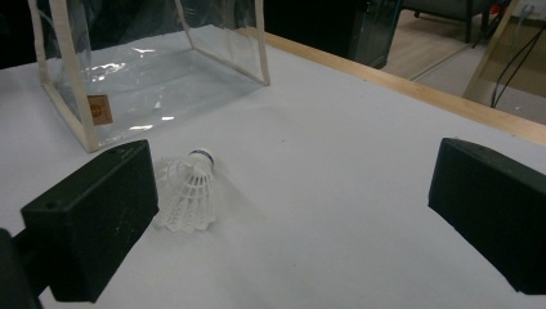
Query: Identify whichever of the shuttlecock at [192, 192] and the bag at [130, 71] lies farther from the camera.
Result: the bag
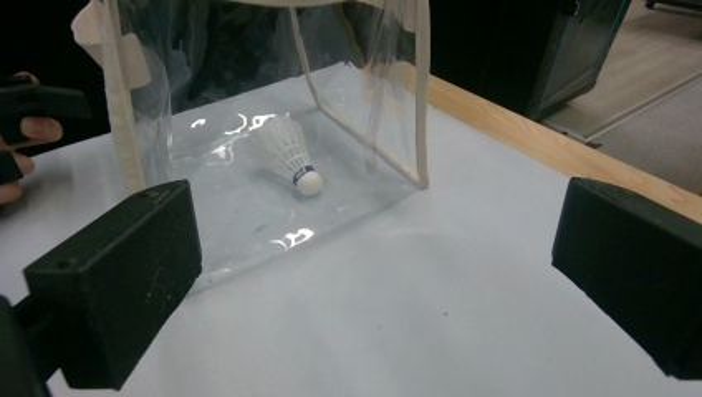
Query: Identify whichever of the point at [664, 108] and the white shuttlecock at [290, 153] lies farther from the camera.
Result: the point at [664, 108]
